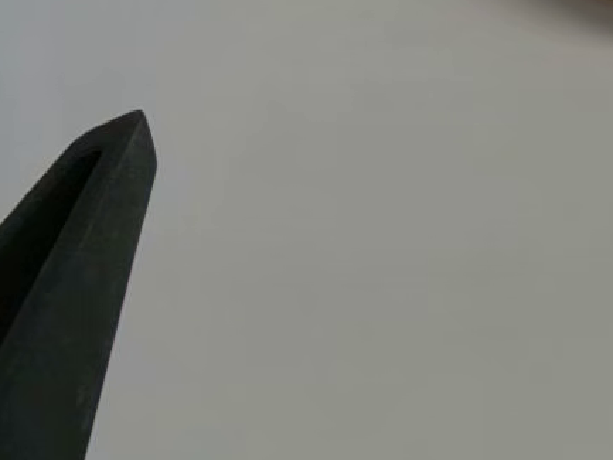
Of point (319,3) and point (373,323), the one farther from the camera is point (319,3).
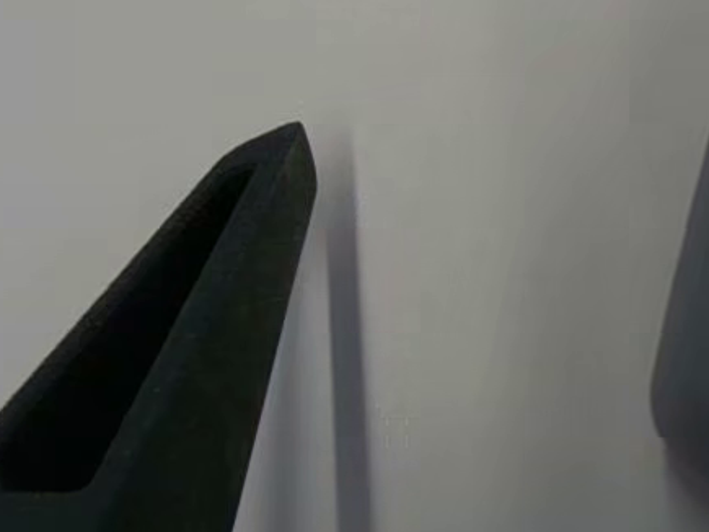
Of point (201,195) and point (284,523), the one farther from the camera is point (284,523).
